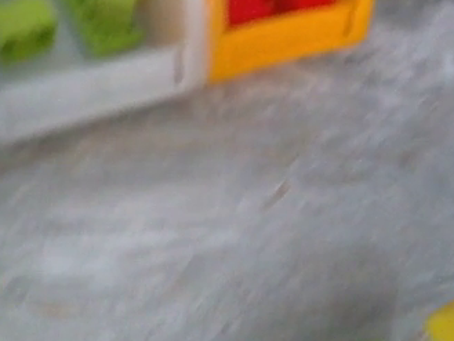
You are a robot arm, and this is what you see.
Q1. Which way should the gripper move sideways to bump into the green brick near (21, 22), left or right, from the camera's view?
a. left
b. right
A1. a. left

Q2. Which side of centre would the green brick near (21, 22) appear on in a copy of this photo wrongly mirrored left-to-right once, left or right?
a. right
b. left
A2. a. right

